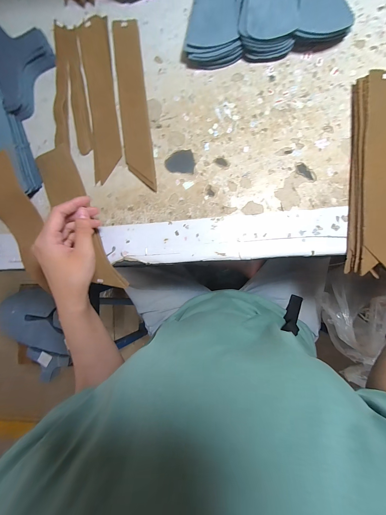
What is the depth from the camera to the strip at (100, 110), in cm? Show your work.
Edges: (91, 17), (109, 176)
Actual size across the line of sight ≈ 24.0 cm
Apparent size = √((109 - 91)² + (176 - 17)²) = 160 px
Focal length ≈ 230 px
Depth = focal length × actual size / apparent size = 230 × 24.0 / 160 = 34.5 cm
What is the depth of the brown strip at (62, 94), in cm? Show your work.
Edges: (60, 26), (61, 146)
Actual size across the line of sight ≈ 18.4 cm
Apparent size = √((61 - 60)² + (146 - 26)²) = 120 px
Depth = focal length × actual size / apparent size = 230 × 18.4 / 120 = 35.3 cm
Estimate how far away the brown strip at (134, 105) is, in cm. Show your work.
Edges: (122, 21), (142, 182)
Actual size across the line of sight ≈ 24.0 cm
Apparent size = √((142 - 122)² + (182 - 21)²) = 162 px
Depth = focal length × actual size / apparent size = 230 × 24.0 / 162 = 34.1 cm
